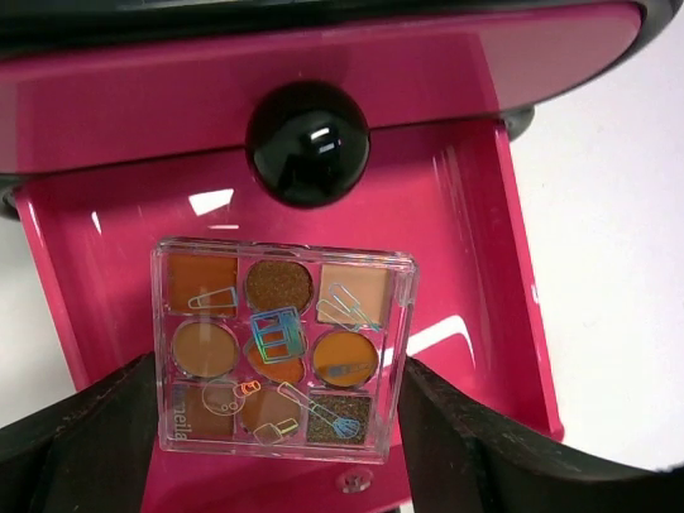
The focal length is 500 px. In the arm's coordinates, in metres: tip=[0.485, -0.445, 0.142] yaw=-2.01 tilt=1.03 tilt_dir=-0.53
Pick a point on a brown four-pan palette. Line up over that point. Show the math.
Brown four-pan palette: pixel (280, 337)
Spot straight below the gripper: (280, 365)
Gap right in the picture ≈ -0.003 m
Gap up in the picture ≈ 0.005 m
Picture right, in the arm's axes = (cos(yaw), sin(yaw)) = (cos(-2.01), sin(-2.01)) = (-0.425, -0.905)
Picture up, in the arm's axes = (-sin(yaw), cos(yaw)) = (0.905, -0.425)
Move = gap right × picture right + gap up × picture up = -0.003 × (-0.425, -0.905) + 0.005 × (0.905, -0.425) = (0.006, 0.001) m
New position = tip + move = (0.485, -0.445) + (0.006, 0.001) = (0.491, -0.444) m
Distance to move = √(0.006² + 0.001²) = 0.006 m
Lined up before moving (within 0.02 m)? 0.006 < 0.02, so yes
